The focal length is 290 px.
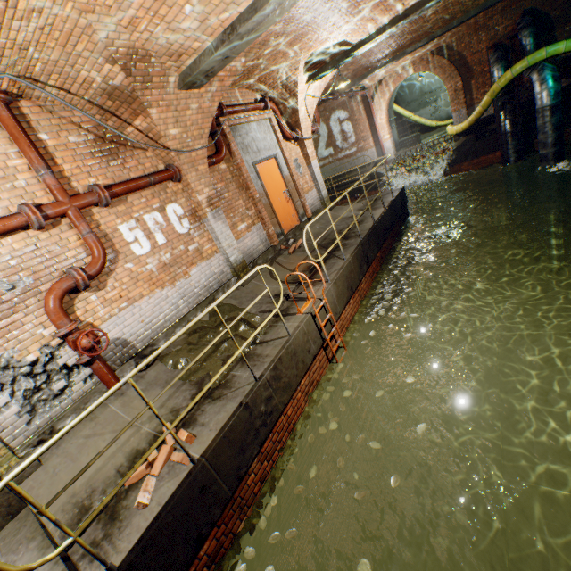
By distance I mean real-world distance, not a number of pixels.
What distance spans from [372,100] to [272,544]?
19327 millimetres

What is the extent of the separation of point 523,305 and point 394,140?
14772mm

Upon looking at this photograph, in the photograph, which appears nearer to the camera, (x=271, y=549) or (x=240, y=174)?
(x=271, y=549)

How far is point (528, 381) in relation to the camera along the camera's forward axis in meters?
7.95

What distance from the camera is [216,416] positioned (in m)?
3.77

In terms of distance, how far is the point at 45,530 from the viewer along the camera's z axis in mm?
2932

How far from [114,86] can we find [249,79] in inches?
171

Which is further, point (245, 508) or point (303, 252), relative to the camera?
point (303, 252)

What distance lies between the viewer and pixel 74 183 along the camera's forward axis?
452 centimetres

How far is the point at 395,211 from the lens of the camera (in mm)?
10070

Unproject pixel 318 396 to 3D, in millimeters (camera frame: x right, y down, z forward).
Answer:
(597, 2036, 5234)

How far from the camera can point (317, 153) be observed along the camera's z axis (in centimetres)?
1928

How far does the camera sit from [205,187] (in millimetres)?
6215

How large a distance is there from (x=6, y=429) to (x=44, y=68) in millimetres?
4663

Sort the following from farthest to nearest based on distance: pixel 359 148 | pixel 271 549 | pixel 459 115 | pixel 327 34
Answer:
pixel 359 148 → pixel 459 115 → pixel 327 34 → pixel 271 549

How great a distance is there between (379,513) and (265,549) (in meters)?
3.30

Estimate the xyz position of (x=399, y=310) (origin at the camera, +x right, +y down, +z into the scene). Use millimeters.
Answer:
(3757, 840, 9430)

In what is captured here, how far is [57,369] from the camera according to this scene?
4.11 metres

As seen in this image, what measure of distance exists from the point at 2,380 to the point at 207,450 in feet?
9.30

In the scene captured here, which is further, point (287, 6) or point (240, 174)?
point (240, 174)

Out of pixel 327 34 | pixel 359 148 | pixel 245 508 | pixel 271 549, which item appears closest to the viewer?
pixel 245 508

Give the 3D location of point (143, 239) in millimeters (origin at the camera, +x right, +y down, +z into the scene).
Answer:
(-2632, -850, 5281)

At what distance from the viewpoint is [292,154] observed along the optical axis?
9477mm
